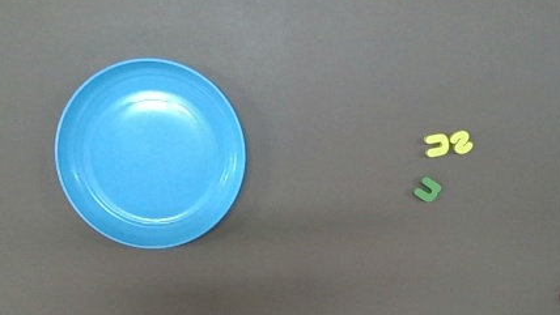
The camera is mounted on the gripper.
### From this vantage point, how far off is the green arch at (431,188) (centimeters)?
55

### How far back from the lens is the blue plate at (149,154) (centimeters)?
54

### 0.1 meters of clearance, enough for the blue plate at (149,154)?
no

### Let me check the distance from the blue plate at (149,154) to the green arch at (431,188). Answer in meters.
0.31

